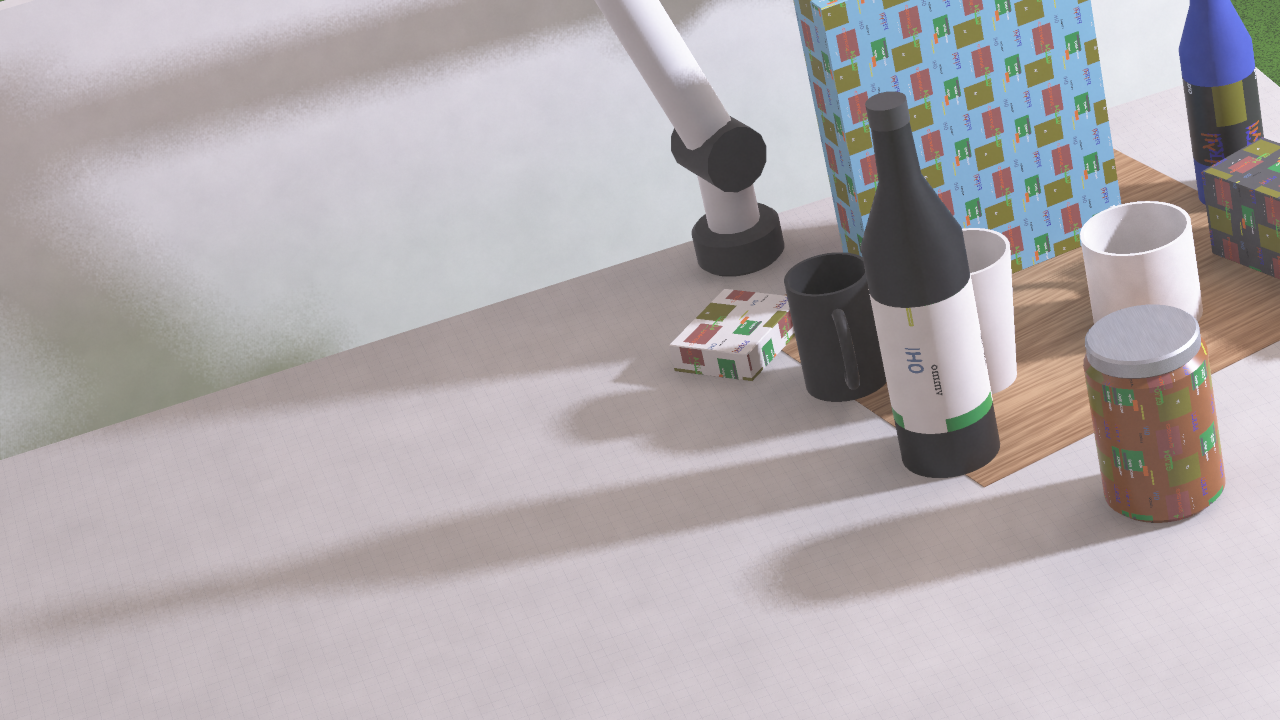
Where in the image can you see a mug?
[835,327]

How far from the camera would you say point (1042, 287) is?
107.77 inches

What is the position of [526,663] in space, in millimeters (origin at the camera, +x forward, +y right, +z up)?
(2422, -82, -220)

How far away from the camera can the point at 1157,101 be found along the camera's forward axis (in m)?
2.984

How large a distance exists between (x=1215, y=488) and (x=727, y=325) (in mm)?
490

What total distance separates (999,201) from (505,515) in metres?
0.489

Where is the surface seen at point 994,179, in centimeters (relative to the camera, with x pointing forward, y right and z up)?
(272.2, 28.9, 14.7)

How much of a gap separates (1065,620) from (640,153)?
0.873 m

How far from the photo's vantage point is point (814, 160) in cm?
311.6

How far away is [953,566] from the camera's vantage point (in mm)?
2417

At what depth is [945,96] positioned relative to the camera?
267.2 cm

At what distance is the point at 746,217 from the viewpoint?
2.853 m

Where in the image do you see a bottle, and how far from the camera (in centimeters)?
(924, 309), 244.6 centimeters

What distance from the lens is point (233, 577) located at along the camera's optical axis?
2.607m

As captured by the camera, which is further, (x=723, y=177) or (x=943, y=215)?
(x=723, y=177)

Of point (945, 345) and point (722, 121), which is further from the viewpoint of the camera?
point (722, 121)

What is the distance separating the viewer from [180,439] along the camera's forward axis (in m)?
2.815

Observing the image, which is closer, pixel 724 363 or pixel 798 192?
pixel 724 363

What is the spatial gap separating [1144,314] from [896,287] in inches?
7.14
